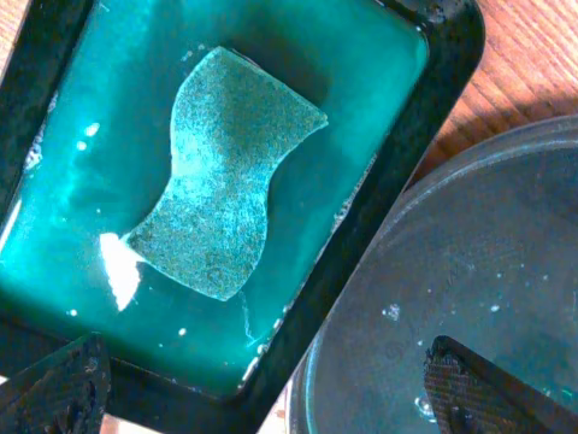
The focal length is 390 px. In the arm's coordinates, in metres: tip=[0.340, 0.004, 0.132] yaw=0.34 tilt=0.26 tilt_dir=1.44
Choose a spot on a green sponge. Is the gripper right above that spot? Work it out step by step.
Green sponge: at (218, 206)
Going straight down, the gripper lands at: (239, 221)
Error right in the image ≈ -0.011 m
Error up in the image ≈ 0.010 m
Image right, in the arm's axes = (cos(yaw), sin(yaw)) = (cos(0.34), sin(0.34)) = (0.943, 0.333)
Image up, in the arm's axes = (-sin(yaw), cos(yaw)) = (-0.333, 0.943)
Move = error right · image right + error up · image up = -0.011 · (0.943, 0.333) + 0.010 · (-0.333, 0.943) = (-0.014, 0.006) m
Goal = tip + move = (0.340, 0.004) + (-0.014, 0.006) = (0.326, 0.010) m
Length of the move = √((-0.014)² + 0.006²) = 0.015 m
Lined up (within 0.02 m)? 0.015 < 0.02, so yes
